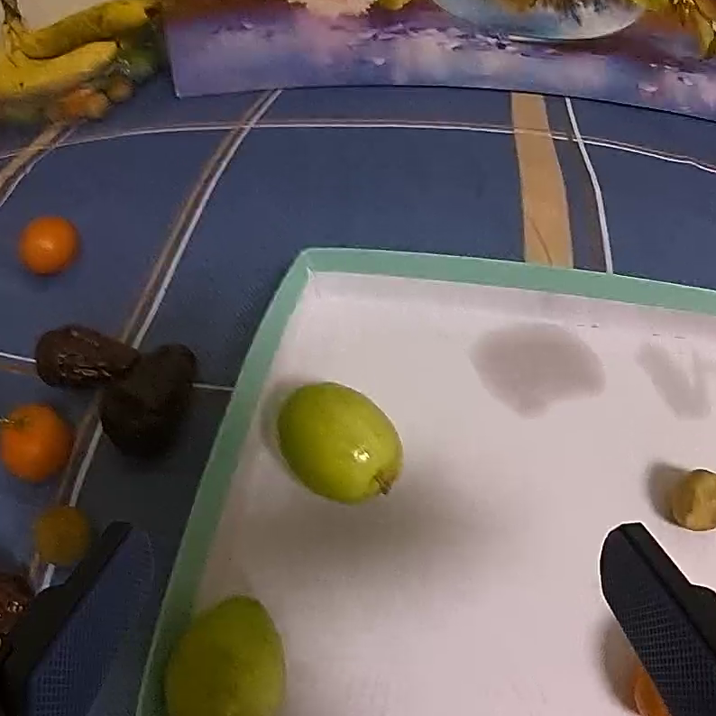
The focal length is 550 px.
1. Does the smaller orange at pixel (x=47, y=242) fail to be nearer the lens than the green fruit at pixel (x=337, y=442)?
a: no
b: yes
b
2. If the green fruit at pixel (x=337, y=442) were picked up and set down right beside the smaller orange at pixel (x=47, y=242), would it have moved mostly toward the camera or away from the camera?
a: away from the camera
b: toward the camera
a
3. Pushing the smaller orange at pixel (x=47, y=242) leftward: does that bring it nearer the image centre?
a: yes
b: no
b
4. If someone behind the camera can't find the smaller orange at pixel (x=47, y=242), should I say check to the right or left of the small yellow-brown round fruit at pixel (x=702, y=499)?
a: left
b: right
a
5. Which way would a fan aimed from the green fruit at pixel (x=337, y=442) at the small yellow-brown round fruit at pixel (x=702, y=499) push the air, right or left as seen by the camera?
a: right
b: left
a
